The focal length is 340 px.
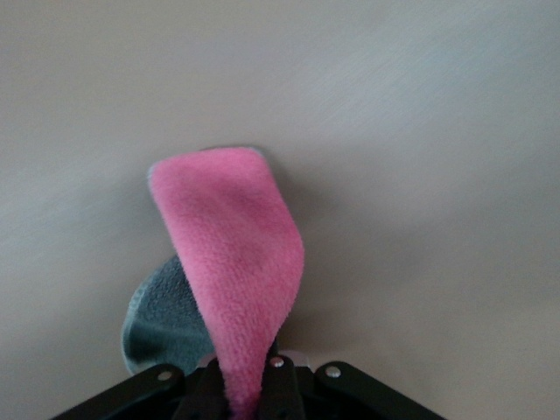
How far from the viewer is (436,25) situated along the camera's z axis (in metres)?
0.153

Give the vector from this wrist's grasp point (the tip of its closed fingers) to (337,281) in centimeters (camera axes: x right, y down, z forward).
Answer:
(4.0, -2.2, 1.7)

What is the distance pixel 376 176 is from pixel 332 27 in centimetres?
7.3

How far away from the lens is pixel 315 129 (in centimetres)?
16.6

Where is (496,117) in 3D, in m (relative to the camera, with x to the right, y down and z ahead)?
(0.102, -0.045, 0.160)

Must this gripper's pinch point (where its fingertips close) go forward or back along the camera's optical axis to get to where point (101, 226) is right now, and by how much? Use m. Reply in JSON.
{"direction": "forward", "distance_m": 0.020}

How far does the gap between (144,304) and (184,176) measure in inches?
2.45

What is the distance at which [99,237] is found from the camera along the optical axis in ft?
0.607

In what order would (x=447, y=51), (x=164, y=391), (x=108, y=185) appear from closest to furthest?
(x=164, y=391) → (x=447, y=51) → (x=108, y=185)

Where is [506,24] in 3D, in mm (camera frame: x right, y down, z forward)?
(101, -85, 151)

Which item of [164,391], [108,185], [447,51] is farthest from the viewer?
[108,185]

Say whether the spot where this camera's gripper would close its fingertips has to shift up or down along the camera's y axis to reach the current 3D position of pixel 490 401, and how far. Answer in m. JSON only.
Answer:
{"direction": "down", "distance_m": 0.048}

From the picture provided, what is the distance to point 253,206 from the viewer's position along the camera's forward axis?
15.0 cm

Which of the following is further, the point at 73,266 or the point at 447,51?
the point at 73,266

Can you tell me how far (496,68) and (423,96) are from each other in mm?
34

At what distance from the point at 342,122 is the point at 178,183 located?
3.27 inches

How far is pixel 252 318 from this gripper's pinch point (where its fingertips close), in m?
0.051

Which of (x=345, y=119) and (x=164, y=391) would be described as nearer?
(x=164, y=391)

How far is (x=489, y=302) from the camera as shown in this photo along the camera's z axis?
0.178 m

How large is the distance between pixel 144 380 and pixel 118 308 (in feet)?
0.326

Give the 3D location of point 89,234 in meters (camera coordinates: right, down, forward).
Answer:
(-0.106, 0.013, 0.185)

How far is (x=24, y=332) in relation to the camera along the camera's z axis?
200 millimetres

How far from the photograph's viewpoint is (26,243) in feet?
0.619

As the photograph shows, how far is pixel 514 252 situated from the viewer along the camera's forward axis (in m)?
0.172

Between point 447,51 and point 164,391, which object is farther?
point 447,51

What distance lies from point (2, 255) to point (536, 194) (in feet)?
0.945

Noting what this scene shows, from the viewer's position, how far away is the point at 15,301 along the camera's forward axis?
19.6cm
